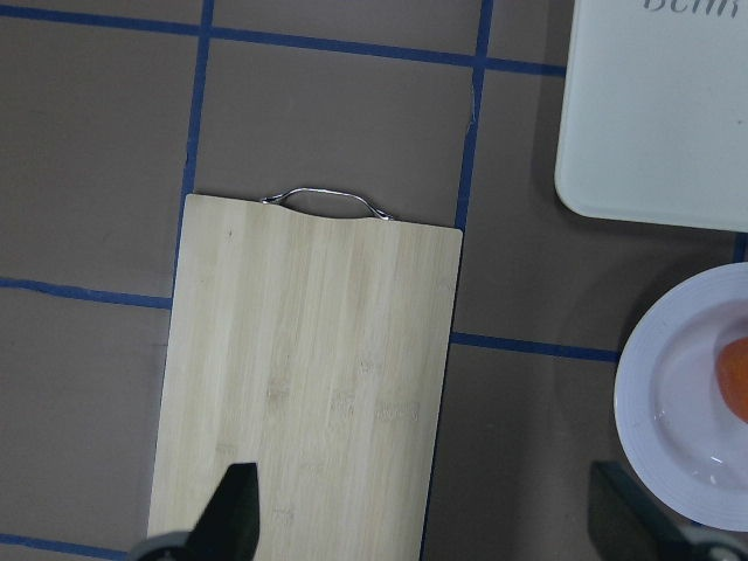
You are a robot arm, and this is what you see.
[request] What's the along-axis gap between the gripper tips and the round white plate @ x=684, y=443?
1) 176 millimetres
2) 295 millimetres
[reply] 2
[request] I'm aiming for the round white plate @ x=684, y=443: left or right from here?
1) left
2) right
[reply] 2
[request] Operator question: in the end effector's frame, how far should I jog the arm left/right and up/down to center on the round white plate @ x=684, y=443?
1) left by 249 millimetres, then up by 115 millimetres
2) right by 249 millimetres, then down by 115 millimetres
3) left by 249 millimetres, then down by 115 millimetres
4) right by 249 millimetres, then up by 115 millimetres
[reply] 2
